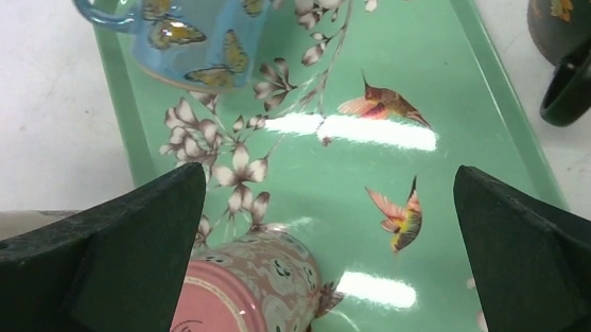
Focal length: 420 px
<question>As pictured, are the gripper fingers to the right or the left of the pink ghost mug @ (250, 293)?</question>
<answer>Right</answer>
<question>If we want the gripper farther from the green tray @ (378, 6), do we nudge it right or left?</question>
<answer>Left</answer>
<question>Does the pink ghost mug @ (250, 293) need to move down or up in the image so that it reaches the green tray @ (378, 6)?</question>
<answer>Up</answer>
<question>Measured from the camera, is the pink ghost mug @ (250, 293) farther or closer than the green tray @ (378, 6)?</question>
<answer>Closer</answer>
